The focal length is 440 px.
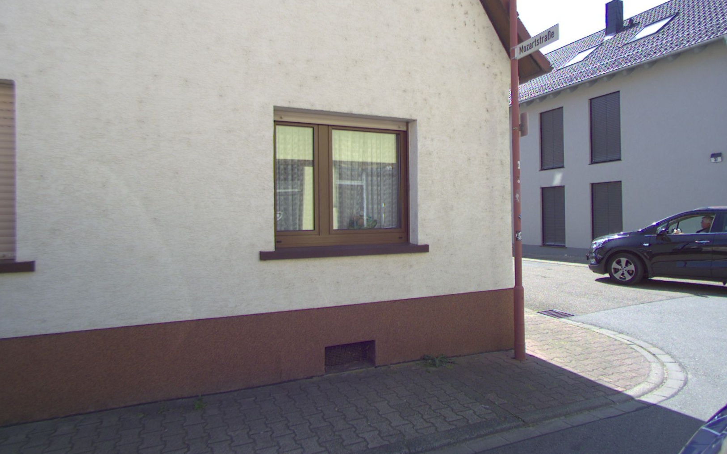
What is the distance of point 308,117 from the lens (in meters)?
4.41

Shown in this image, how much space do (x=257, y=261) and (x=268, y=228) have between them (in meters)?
0.30

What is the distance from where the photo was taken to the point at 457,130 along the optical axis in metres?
4.98

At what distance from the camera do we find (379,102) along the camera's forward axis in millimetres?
4574

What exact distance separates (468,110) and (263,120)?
238cm

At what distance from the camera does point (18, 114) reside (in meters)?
3.29

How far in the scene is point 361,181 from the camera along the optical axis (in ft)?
16.5

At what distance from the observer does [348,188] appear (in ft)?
16.1

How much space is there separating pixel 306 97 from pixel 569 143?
47.7ft

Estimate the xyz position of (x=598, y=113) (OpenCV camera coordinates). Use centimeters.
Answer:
(809, -378, 1520)

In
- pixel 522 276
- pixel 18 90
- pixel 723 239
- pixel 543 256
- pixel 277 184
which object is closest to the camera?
pixel 18 90

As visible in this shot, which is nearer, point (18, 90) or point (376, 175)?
point (18, 90)

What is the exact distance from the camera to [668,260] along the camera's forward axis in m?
9.00

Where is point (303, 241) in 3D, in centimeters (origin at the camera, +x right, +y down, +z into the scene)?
(-60, 13, 445)

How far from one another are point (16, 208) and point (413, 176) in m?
3.56

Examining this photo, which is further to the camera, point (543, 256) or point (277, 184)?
point (543, 256)

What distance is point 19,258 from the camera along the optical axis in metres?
3.29

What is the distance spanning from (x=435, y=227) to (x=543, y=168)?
46.4 ft

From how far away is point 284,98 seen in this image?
4.13 meters

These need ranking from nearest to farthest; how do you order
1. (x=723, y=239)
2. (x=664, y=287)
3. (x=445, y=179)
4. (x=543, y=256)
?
1. (x=445, y=179)
2. (x=723, y=239)
3. (x=664, y=287)
4. (x=543, y=256)

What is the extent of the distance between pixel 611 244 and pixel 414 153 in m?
6.93

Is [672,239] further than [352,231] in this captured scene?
Yes

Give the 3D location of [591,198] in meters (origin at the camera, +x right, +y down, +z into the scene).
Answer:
(7.95, -0.95, 15.50)
